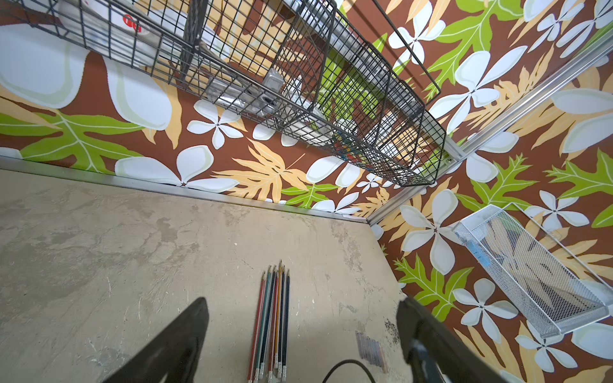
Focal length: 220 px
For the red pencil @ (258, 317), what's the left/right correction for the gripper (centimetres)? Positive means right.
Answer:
-8.4
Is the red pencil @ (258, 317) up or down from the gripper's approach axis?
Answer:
down
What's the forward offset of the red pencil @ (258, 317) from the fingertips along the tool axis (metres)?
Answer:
0.187
